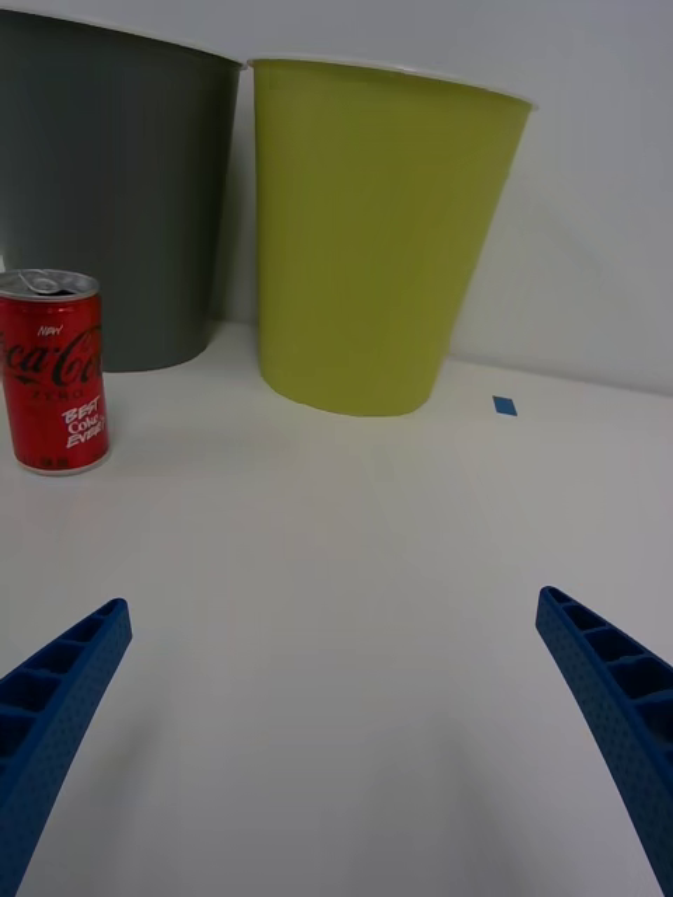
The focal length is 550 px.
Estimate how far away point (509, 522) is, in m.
0.342
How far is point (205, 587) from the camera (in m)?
0.258
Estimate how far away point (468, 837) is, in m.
0.180
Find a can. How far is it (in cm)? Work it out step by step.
Pixel: (55, 369)
Edges: (46, 271), (58, 471)
Apparent span = sqrt((58 - 46)^2 + (471 - 271)^2) = 200 px
Real span: about 11.0 cm
Depth = focal length * real span / apparent span = 550 * 11.0 / 200 = 30.2 cm
